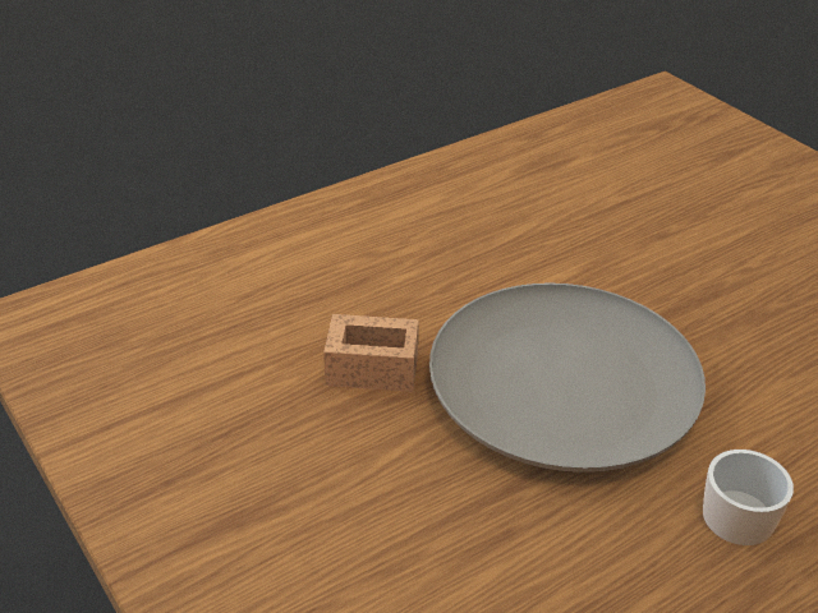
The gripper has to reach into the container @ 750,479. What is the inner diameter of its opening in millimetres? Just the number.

58

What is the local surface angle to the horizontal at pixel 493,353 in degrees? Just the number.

0

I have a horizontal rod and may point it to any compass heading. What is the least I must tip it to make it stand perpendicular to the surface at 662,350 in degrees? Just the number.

68

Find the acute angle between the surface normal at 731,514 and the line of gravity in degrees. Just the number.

87

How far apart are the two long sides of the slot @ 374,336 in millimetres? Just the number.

28

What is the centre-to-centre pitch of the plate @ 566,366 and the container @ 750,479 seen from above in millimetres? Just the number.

200

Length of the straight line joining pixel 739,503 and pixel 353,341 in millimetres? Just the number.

377

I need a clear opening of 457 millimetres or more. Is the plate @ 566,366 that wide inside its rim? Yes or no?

No.

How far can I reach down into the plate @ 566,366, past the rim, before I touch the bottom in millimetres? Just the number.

22

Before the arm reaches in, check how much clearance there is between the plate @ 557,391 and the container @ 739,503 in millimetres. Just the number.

43

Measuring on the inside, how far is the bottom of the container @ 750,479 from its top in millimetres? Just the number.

42

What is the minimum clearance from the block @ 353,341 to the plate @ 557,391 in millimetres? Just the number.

13

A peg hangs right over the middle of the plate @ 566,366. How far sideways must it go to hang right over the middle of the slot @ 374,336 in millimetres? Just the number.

178

